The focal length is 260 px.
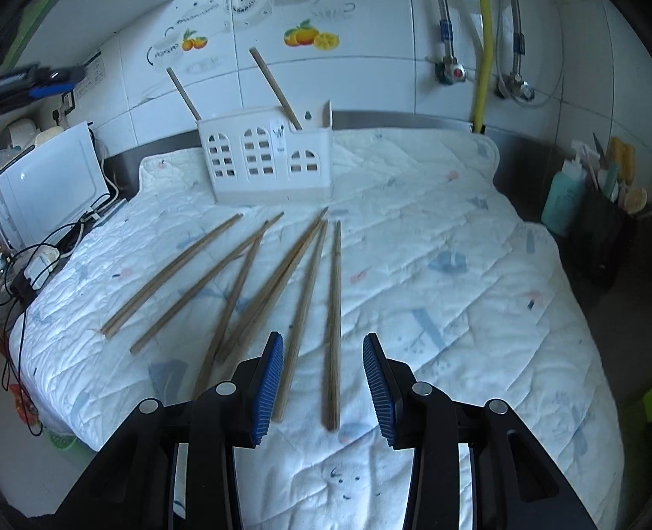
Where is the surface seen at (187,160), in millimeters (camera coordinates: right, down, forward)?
(-302, -232, 488)

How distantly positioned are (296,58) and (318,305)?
44.1 centimetres

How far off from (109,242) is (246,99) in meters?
0.371

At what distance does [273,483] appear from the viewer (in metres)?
0.110

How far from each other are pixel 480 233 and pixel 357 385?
24.4cm

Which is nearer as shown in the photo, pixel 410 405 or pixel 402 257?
pixel 410 405

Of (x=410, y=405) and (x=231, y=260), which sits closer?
(x=410, y=405)

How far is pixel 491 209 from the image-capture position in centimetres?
33.9

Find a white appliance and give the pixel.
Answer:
(52, 184)

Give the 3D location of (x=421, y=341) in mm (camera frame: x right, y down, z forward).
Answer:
(72, 57, 183)

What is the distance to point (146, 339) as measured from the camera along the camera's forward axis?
0.638 ft

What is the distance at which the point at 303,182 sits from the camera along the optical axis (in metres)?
0.355

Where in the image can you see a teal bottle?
(564, 197)

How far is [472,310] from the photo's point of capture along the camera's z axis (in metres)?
0.200

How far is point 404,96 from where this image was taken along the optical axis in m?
0.391

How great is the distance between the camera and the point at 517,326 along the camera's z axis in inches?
7.10

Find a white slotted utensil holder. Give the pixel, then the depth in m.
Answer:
(270, 162), 0.338 m

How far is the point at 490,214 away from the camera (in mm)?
326

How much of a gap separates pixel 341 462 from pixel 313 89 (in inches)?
20.64

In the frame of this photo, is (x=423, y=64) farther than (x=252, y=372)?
Yes
